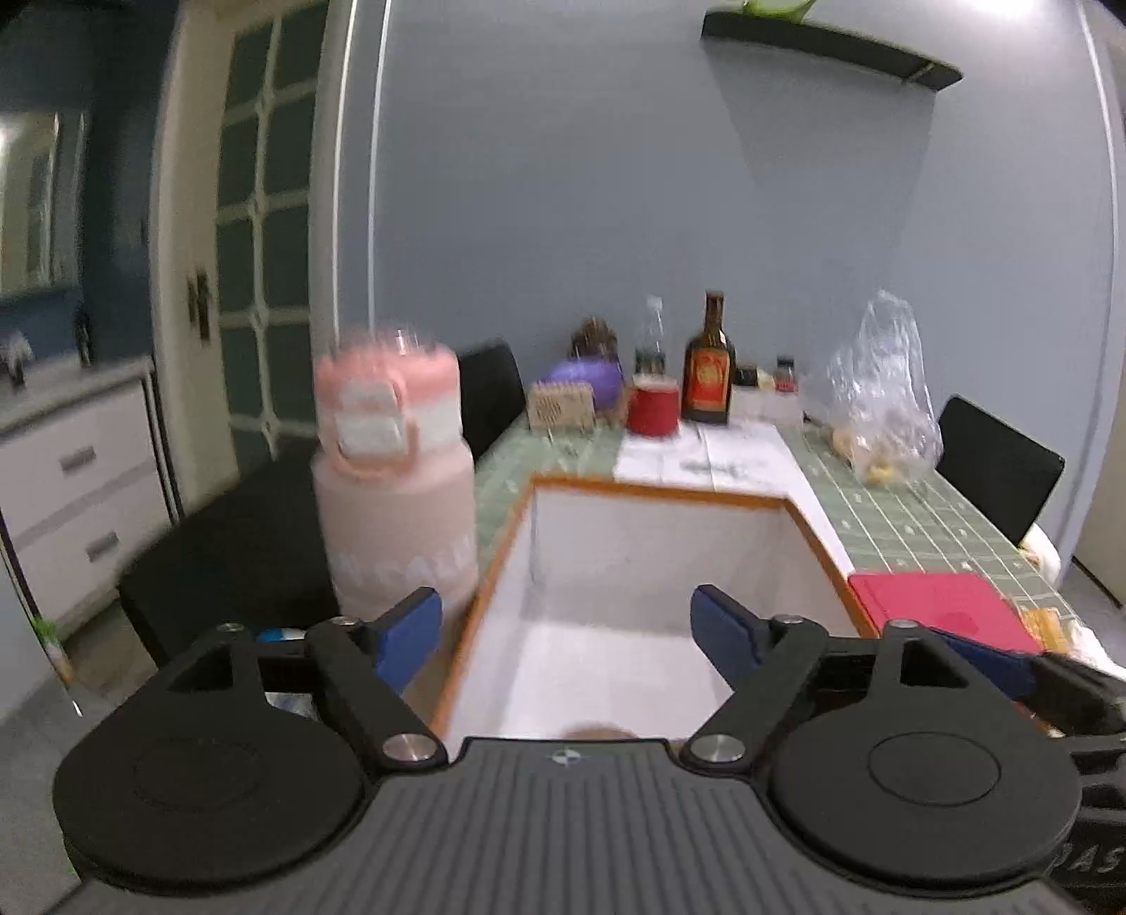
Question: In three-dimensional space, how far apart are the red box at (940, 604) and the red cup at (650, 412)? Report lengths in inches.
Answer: 25.0

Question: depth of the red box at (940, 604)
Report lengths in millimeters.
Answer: 248

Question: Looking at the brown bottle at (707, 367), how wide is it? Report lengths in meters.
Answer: 0.095

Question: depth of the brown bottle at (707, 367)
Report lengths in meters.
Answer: 0.921

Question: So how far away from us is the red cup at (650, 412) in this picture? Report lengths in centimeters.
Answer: 85.3

